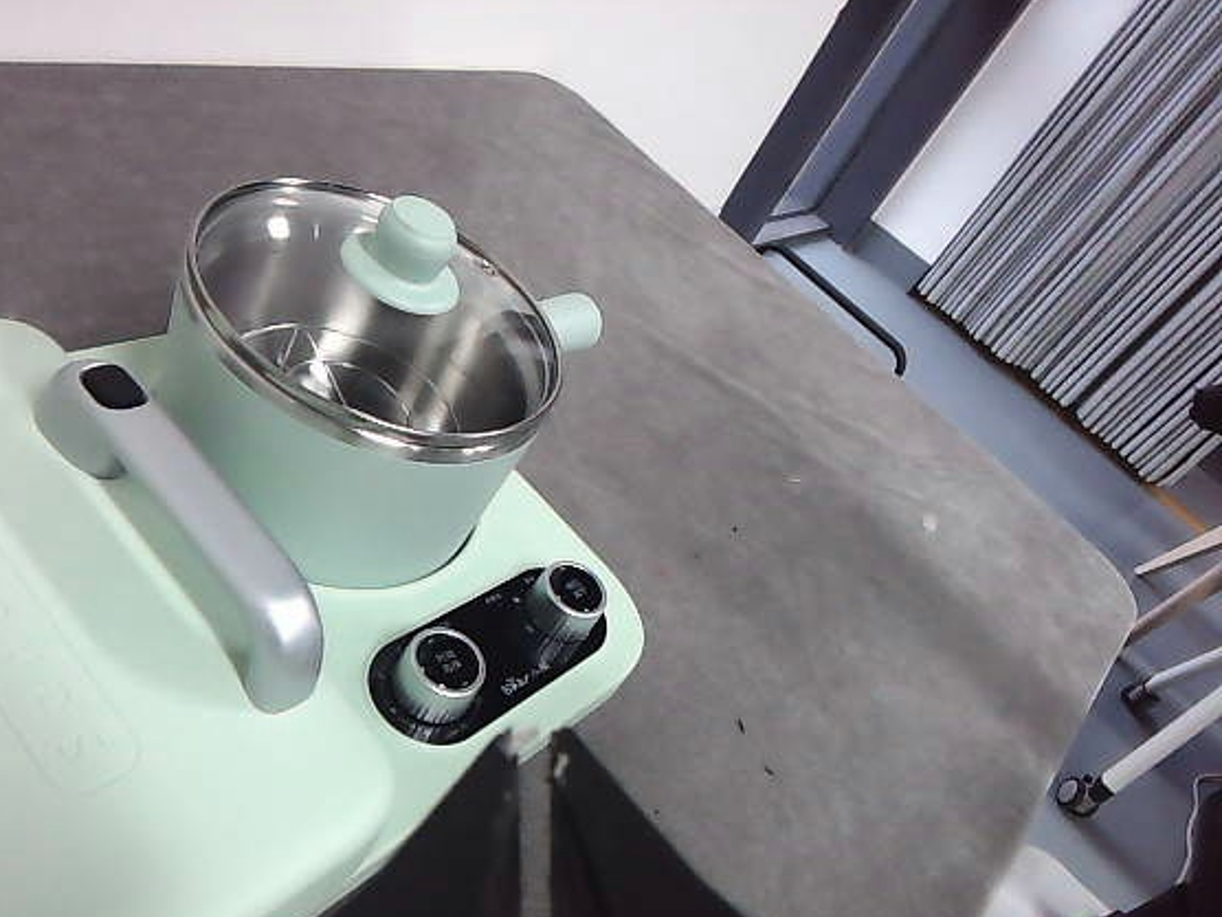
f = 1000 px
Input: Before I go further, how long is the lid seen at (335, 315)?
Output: 157 millimetres.
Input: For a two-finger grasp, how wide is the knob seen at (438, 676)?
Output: 33 millimetres.
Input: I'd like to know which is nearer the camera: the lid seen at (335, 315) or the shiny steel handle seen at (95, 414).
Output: The shiny steel handle.
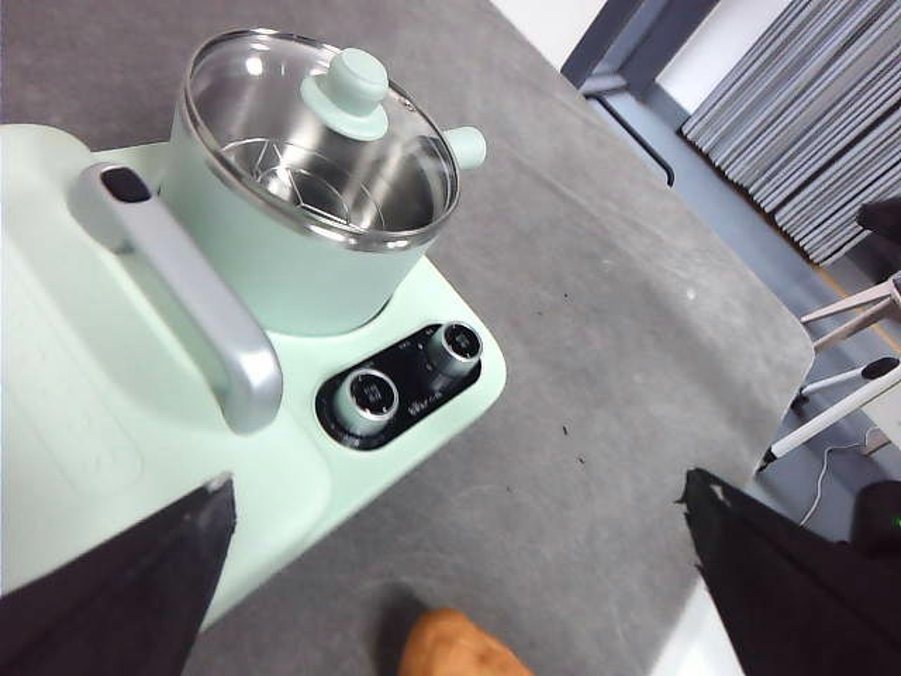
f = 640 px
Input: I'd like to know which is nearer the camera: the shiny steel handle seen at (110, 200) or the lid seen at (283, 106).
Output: The shiny steel handle.
